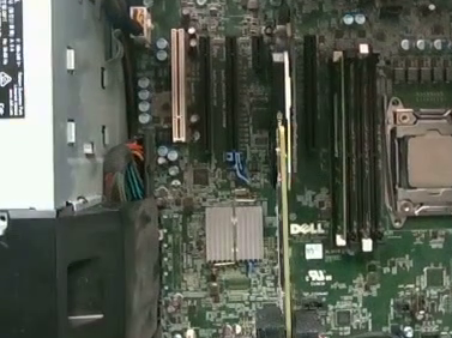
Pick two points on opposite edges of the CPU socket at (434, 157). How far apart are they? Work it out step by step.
Actual span: about 8.3 cm
Endpoints: (434, 109), (434, 215)
Apparent span = 215 - 109 = 106 px
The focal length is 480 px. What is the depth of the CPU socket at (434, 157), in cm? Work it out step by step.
Distance = focal length * actual span / apparent span = 480 * 8.3 / 106 = 37.6 cm
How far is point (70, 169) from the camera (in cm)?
24.8
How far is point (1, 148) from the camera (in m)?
0.223
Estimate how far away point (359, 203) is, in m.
0.372
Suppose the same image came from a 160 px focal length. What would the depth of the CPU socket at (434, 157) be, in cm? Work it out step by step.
Distance = focal length * actual span / apparent span = 160 * 8.3 / 106 = 12.5 cm
